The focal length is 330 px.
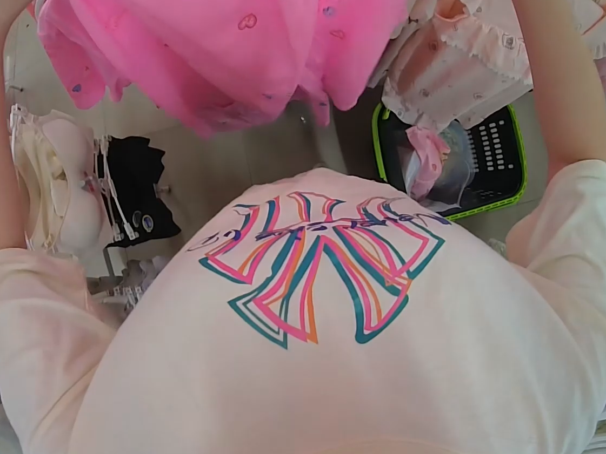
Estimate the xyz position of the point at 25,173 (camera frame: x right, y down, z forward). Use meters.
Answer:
(-0.530, -0.101, 0.469)

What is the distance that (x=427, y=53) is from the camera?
0.620 m

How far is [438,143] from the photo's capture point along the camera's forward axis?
88.7 cm

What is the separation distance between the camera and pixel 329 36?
379mm

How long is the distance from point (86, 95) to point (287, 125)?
38.08 inches

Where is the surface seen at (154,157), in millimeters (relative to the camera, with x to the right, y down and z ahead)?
(-460, -218, 946)

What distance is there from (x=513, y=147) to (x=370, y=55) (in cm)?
79.6

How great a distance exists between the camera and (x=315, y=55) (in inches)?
17.20

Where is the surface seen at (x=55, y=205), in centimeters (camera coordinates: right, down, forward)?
(-43.2, -3.4, 46.5)

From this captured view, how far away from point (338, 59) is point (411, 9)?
0.574 feet

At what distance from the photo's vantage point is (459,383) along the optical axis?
0.504 ft

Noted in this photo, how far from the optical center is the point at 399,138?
874mm

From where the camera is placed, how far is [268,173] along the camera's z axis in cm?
130.2

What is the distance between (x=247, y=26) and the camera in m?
0.295

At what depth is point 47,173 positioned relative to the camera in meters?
0.463
